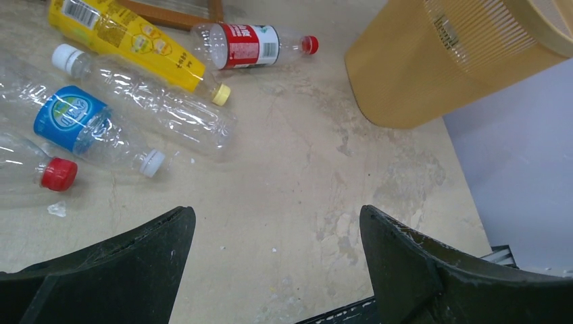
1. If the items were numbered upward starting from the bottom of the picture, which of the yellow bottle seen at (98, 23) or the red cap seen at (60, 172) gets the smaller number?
the red cap
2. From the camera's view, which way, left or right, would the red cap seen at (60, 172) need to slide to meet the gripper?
right
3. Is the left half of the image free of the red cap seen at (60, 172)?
no
